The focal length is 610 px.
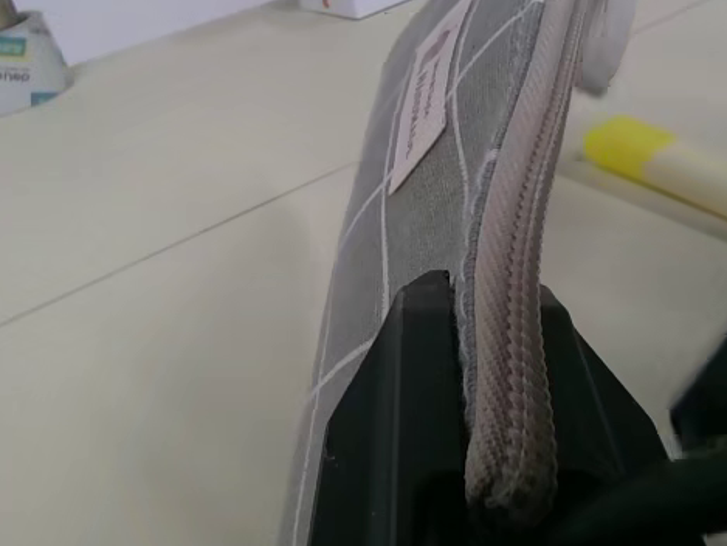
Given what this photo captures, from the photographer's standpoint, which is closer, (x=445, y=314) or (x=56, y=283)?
(x=445, y=314)

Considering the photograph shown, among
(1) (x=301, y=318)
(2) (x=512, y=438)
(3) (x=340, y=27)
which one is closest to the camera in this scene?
(2) (x=512, y=438)

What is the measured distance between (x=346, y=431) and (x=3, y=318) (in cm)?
24.1

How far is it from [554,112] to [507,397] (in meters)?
0.042

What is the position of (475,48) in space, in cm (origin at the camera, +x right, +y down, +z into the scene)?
(2.4, -4.9, 13.0)

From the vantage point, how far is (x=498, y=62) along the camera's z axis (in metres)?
0.112

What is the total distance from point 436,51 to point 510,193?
9.5 cm

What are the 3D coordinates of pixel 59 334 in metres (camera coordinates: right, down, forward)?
(-0.116, 0.023, 0.244)

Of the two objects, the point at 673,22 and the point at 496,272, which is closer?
the point at 496,272

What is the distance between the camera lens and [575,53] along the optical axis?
0.091 meters

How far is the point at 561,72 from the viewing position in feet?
0.286

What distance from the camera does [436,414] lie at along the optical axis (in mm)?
63

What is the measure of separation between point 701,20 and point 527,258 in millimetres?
399

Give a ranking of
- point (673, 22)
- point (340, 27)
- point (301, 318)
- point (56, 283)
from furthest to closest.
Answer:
1. point (340, 27)
2. point (673, 22)
3. point (56, 283)
4. point (301, 318)

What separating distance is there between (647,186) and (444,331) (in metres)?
0.209

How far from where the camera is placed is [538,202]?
0.074 metres

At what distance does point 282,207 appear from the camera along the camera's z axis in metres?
0.292

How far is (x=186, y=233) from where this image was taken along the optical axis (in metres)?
0.289

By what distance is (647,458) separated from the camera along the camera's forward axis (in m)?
0.060

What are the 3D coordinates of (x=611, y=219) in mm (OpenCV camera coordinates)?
(97, -21, 232)

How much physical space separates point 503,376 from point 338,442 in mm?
19

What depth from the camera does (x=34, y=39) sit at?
1.542ft

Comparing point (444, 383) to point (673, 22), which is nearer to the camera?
point (444, 383)
